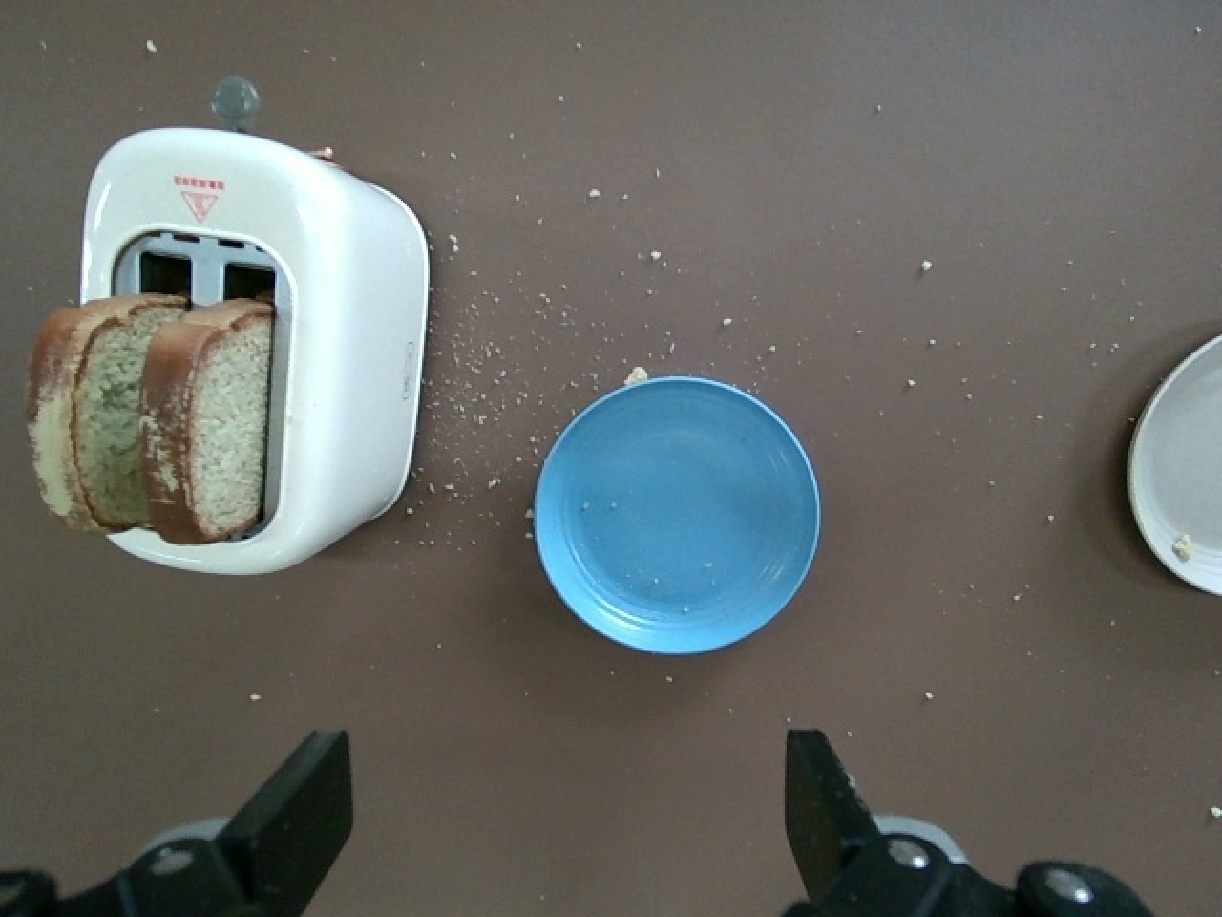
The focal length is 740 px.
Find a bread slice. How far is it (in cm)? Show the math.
Pixel: (210, 362)
Edges: (197, 542), (211, 306)
Span in the image = √((211 − 197)² + (542 − 306)²) = 236 px
Actual span ≈ 10.4 cm
Depth = focal length × actual span / span in the image = 740 × 10.4 / 236 = 32.6 cm
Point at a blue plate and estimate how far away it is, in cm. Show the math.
Pixel: (676, 501)
Edges: (535, 514), (820, 514)
Span in the image = 820 − 535 = 285 px
Actual span ≈ 19.7 cm
Depth = focal length × actual span / span in the image = 740 × 19.7 / 285 = 51.2 cm
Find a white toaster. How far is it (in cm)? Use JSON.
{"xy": [218, 214], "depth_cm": 34.8}
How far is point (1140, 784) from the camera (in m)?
0.572
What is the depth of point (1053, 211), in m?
0.494
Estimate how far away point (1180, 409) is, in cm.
50.4
